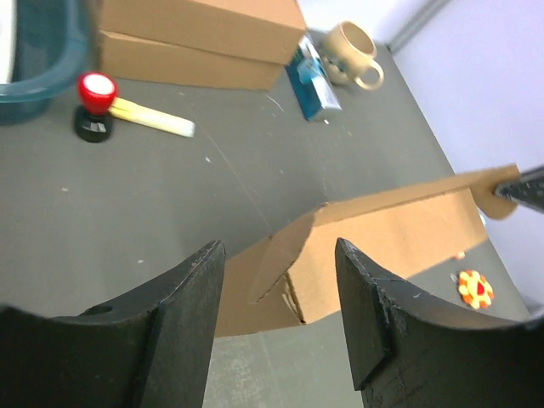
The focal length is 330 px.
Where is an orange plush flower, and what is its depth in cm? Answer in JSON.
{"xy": [474, 288], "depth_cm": 58.3}
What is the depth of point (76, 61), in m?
0.313
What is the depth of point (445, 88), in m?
0.806
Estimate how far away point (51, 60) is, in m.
0.375
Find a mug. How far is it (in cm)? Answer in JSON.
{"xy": [348, 48], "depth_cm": 57.9}
